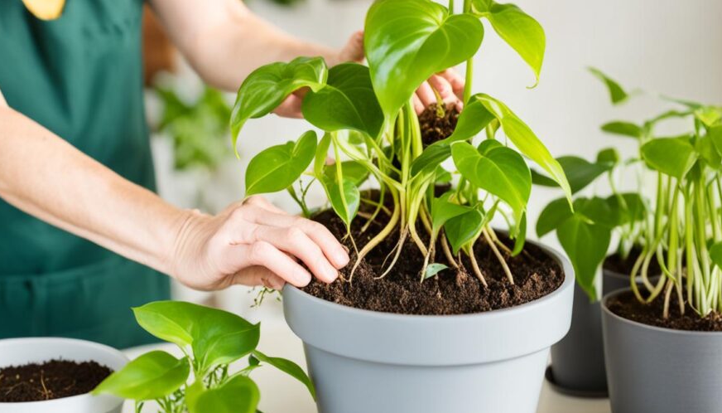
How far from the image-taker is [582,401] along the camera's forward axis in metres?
0.98

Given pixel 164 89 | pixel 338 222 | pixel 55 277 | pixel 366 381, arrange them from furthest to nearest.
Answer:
1. pixel 164 89
2. pixel 55 277
3. pixel 338 222
4. pixel 366 381

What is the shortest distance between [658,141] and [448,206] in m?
0.22

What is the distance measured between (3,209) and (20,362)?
56 cm

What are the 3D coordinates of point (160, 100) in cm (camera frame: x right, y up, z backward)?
(-66, 35, -295)

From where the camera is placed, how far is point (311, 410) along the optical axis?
3.12 feet

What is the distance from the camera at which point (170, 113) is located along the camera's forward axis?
292 cm

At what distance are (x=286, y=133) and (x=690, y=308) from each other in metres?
2.02

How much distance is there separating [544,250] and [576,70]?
3.34 feet

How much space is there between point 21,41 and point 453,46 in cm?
90

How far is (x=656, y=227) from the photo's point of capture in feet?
3.12

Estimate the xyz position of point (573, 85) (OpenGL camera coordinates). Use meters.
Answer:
(0.43, 0.24, -1.83)

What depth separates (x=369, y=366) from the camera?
2.37 feet

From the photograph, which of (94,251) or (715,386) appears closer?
(715,386)

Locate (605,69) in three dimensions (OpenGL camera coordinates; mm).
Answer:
(477, 267, -1765)

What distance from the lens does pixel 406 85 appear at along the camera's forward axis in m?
0.60

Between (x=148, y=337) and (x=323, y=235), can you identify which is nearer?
(x=323, y=235)

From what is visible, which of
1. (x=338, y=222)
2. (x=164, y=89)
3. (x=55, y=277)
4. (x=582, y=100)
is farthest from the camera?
(x=164, y=89)

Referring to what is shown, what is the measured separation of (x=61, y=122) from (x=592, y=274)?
853 mm

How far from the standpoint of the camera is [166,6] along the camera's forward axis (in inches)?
56.3

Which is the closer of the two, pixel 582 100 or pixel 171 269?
pixel 171 269

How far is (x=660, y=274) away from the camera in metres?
0.96

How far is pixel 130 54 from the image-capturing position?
144 cm
